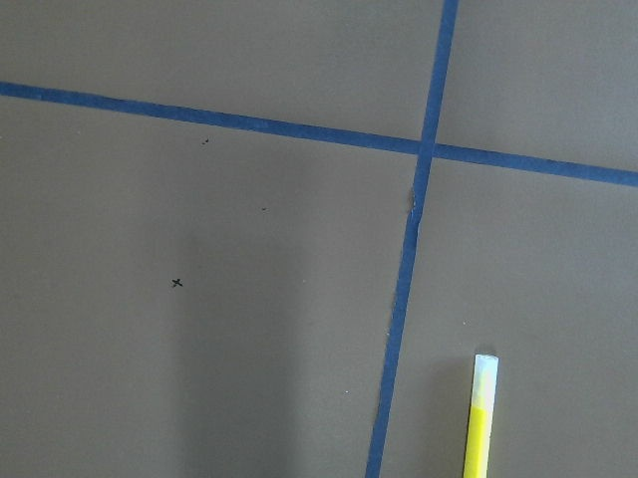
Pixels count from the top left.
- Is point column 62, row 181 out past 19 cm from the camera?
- Yes.
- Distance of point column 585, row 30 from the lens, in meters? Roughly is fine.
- Approximately 0.32 m.
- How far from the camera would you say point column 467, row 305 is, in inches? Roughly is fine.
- Approximately 13 in.
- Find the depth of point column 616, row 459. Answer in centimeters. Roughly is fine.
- Approximately 33 cm.
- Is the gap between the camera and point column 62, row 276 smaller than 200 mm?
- No.
